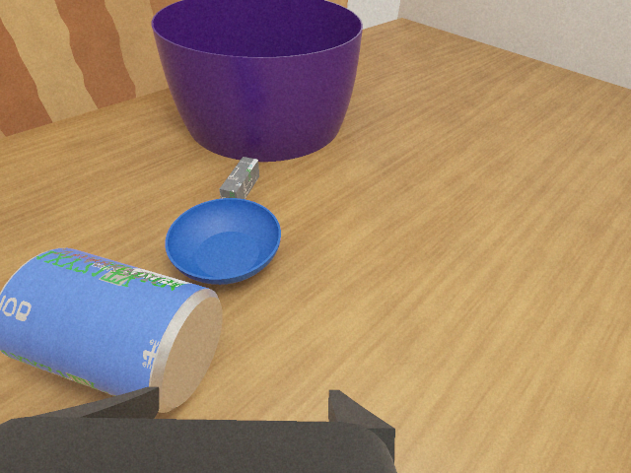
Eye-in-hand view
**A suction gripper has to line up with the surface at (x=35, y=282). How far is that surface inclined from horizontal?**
9°

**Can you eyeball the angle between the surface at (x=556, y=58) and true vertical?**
0°

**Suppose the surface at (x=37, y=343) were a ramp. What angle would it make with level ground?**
58°

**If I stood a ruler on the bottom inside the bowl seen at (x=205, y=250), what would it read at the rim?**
2 centimetres

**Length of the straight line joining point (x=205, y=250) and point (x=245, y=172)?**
9 centimetres

